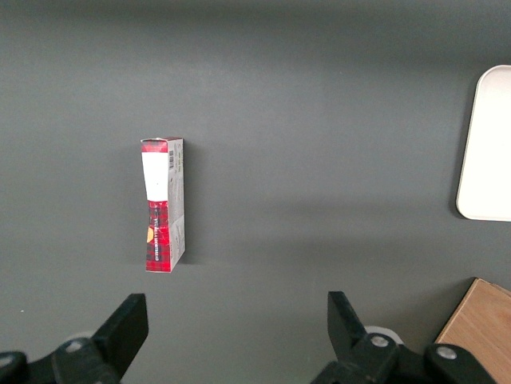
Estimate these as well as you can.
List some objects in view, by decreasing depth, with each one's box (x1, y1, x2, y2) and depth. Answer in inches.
1. white tray: [457, 66, 511, 221]; 21.6 in
2. brown wooden block: [436, 278, 511, 384]; 21.3 in
3. red and white box: [141, 137, 185, 273]; 17.3 in

